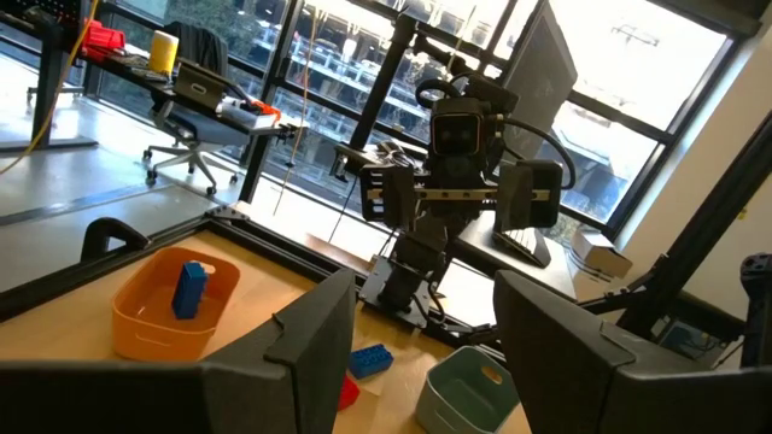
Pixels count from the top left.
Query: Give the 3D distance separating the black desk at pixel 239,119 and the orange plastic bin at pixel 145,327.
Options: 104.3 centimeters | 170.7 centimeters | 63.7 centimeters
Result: 170.7 centimeters
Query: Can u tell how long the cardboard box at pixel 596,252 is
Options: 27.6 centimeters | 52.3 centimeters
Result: 52.3 centimeters
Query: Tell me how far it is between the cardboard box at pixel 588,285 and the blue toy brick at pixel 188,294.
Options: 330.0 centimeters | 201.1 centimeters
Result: 330.0 centimeters
